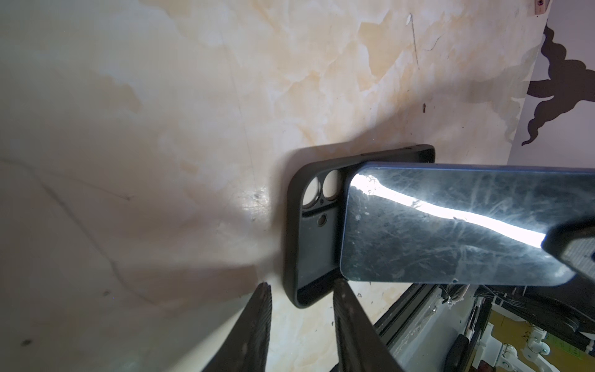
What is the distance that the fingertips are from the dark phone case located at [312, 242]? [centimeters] Close to 3 cm.
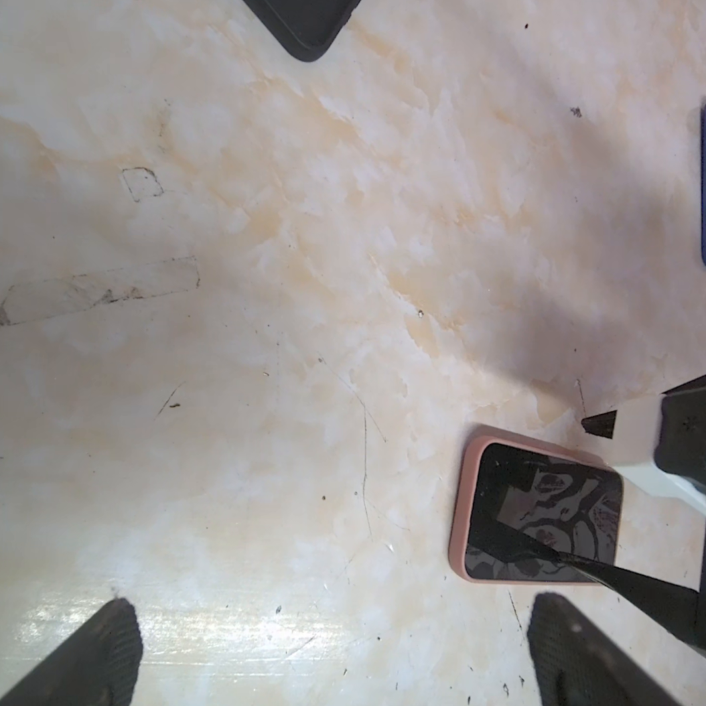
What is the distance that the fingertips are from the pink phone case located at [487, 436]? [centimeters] Close to 18 cm.
